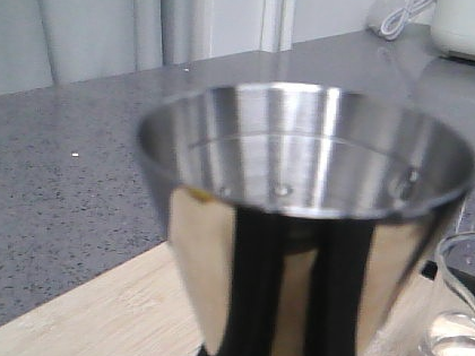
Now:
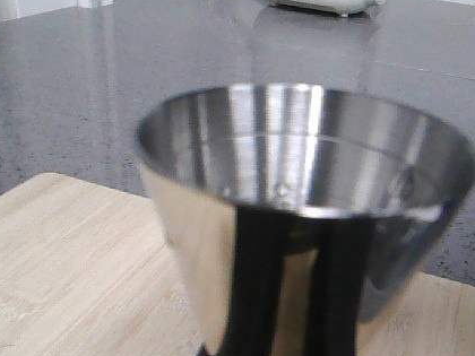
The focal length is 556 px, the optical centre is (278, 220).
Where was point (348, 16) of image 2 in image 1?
out of view
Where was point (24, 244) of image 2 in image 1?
hidden
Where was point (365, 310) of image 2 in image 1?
on the gripper
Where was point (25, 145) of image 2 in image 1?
hidden
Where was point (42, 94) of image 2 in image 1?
hidden
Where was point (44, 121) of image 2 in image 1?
hidden
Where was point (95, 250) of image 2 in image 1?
hidden
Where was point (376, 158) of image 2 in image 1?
moved
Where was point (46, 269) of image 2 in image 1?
hidden
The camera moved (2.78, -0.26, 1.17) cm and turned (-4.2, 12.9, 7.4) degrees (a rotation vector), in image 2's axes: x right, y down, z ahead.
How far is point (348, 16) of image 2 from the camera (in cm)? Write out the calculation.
Same point in image 1: out of view, so can't triangulate
Estimated depth ≈ 90.5 cm
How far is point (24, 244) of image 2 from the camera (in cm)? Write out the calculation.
Same point in image 1: hidden, so can't triangulate
Estimated depth ≈ 26.5 cm
